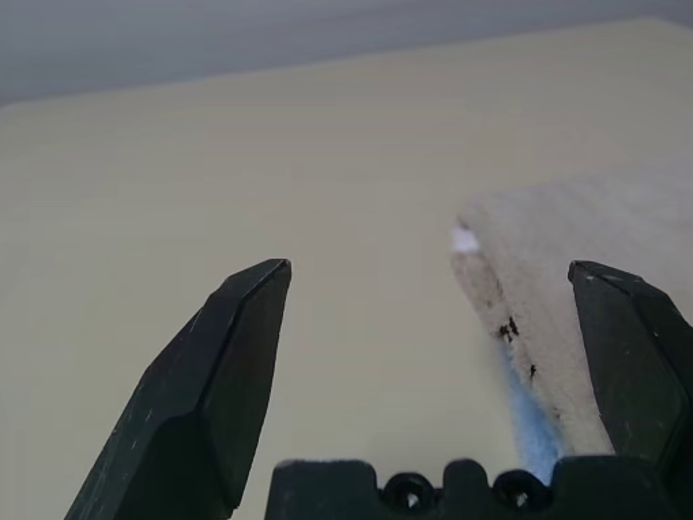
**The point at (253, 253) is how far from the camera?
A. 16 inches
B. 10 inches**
A

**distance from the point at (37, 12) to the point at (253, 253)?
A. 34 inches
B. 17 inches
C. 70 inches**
A

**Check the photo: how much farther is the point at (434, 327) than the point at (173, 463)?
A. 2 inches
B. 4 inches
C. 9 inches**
C

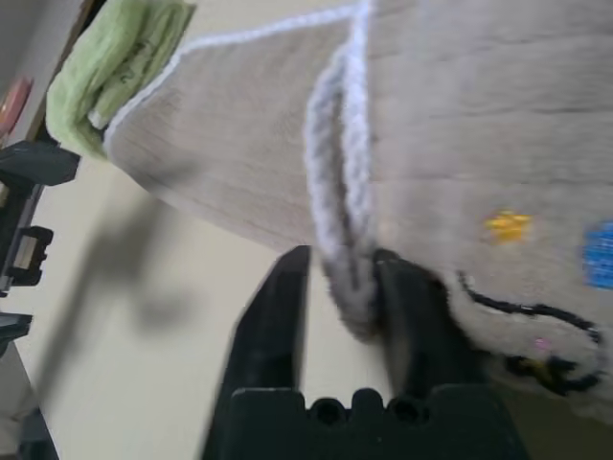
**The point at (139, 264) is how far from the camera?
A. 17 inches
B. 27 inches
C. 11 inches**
C

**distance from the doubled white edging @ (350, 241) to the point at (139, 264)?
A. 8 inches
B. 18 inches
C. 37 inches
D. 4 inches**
A

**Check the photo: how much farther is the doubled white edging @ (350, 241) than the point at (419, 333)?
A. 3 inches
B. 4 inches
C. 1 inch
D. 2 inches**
D

